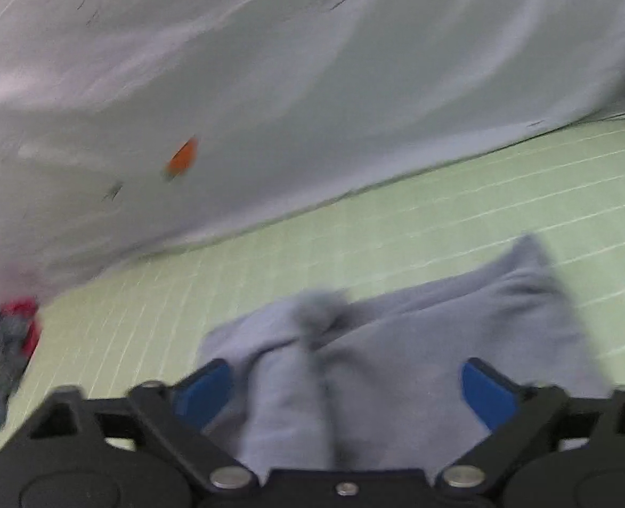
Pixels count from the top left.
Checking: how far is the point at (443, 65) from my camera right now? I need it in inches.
approximately 15.3 inches
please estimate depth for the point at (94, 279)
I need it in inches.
approximately 24.1 inches
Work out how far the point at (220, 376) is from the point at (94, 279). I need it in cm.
approximately 59.8 centimeters
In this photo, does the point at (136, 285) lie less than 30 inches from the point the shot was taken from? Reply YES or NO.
YES
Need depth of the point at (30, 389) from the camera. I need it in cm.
approximately 44.4 centimeters
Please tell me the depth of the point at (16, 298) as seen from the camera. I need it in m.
approximately 0.713 meters
